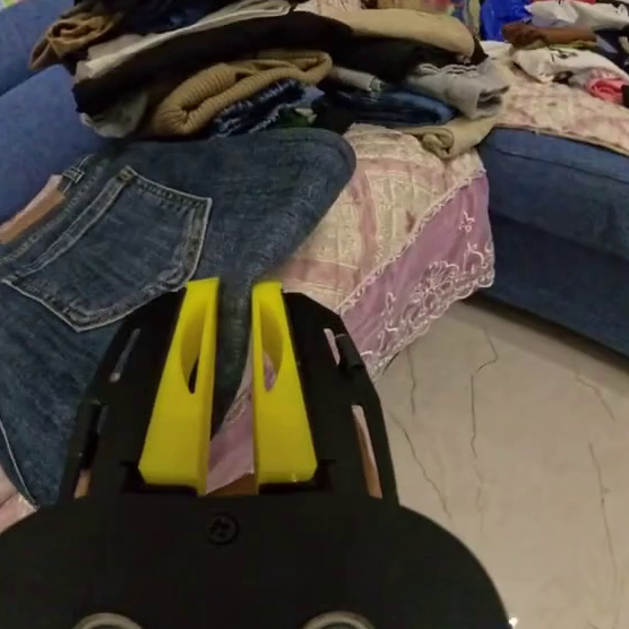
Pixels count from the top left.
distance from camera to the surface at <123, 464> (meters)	0.06
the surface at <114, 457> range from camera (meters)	0.06
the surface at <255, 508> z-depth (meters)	0.05
